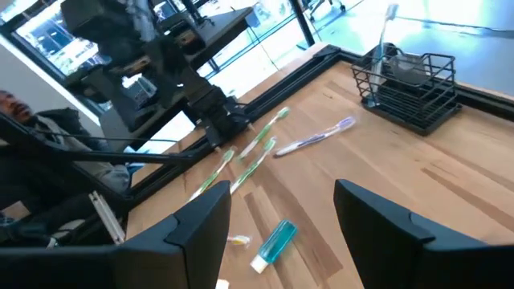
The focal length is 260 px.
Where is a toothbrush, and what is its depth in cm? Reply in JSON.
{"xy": [347, 123], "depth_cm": 53.5}
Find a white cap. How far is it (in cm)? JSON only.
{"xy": [259, 264], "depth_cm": 39.8}
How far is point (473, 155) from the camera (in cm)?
36.8
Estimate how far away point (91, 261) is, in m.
0.035
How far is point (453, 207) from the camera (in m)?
0.336
